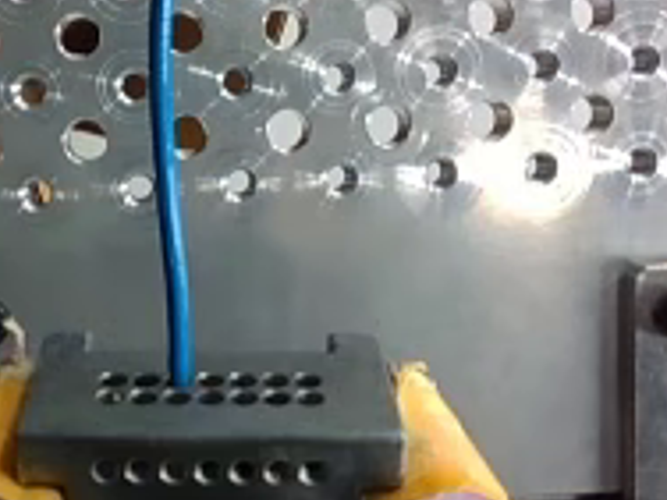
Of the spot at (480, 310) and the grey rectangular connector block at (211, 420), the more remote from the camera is the spot at (480, 310).
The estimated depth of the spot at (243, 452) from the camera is 11 cm.
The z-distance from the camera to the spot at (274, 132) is 21 cm.
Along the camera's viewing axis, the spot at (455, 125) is 22 cm out.
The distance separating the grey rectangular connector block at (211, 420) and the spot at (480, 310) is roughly 12 cm.
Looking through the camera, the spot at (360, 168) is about 21 cm away.
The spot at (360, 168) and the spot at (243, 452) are 11 cm apart.
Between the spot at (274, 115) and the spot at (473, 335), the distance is 6 cm.
